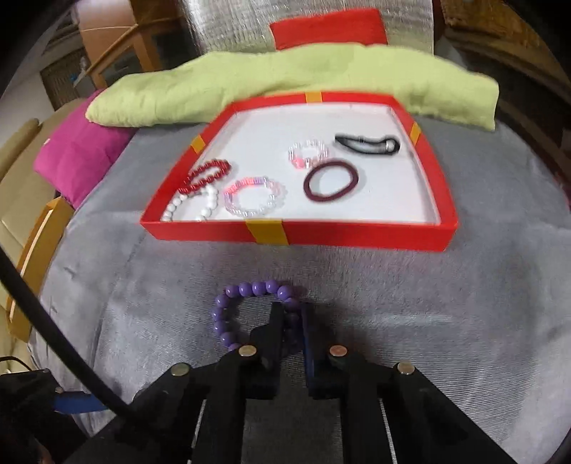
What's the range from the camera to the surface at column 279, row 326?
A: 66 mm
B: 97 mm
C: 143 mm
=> B
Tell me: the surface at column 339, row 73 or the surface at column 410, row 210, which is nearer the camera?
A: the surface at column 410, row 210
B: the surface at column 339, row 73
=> A
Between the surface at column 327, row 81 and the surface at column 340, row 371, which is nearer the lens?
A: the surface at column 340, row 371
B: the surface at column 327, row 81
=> A
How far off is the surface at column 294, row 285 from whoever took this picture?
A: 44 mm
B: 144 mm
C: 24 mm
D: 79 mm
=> B
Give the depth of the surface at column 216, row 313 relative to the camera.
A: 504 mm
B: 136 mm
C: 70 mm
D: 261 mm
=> B
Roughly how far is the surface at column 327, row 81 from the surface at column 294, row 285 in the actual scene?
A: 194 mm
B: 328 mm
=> B
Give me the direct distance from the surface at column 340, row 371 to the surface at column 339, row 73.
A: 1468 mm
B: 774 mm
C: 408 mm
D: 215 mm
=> C
